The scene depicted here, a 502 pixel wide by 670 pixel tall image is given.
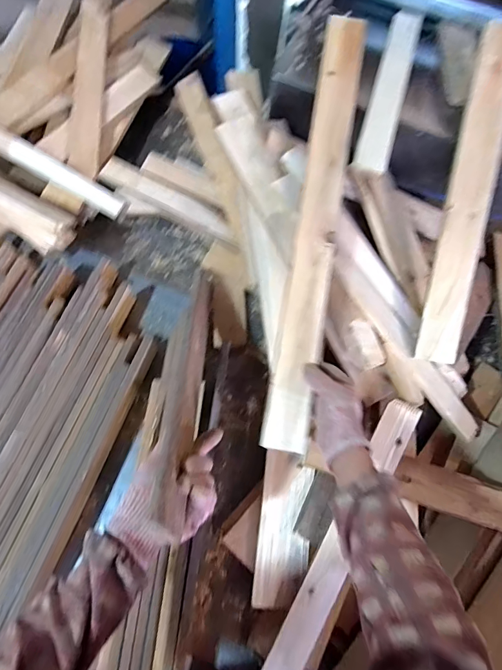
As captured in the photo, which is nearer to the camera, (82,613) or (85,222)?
(82,613)

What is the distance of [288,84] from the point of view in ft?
2.096

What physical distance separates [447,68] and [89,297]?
0.749 metres

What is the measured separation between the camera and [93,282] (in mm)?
705

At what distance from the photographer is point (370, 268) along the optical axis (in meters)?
0.647

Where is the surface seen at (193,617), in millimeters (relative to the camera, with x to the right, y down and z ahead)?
(-86, 427, 576)

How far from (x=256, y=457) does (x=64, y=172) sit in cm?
66.0

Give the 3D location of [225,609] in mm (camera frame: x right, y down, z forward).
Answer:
(-39, 420, 582)

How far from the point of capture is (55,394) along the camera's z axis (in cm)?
62.5

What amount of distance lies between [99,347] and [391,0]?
790 millimetres

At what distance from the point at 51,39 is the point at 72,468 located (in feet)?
3.217

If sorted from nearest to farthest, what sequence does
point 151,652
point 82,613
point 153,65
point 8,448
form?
point 82,613, point 151,652, point 8,448, point 153,65

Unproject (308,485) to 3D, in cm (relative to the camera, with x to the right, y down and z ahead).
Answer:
(9.1, 23.9, 60.7)

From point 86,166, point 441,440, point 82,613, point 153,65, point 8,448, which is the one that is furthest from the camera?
point 153,65

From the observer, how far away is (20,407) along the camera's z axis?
0.616 metres

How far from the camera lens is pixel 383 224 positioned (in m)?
0.656

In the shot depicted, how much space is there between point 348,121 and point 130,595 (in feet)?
2.262

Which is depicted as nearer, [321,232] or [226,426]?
[321,232]

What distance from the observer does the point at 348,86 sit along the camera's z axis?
1.994 feet

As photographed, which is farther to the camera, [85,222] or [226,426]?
[85,222]

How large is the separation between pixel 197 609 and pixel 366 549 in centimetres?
34.3

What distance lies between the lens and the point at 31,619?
0.347 meters

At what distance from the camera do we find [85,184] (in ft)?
2.497
